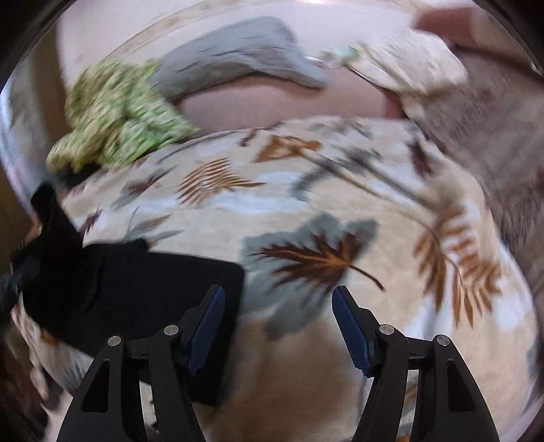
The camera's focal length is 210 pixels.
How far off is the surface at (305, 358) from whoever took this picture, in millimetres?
It's roughly 133 mm from the lens.

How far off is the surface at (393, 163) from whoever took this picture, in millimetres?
It's roughly 292 mm from the lens.

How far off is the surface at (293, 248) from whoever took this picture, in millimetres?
It's roughly 212 mm from the lens.

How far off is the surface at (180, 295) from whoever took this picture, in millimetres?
It's roughly 160 mm from the lens.

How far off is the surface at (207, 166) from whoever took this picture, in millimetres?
It's roughly 382 mm from the lens.

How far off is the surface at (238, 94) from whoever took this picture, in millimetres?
It's roughly 518 mm from the lens.

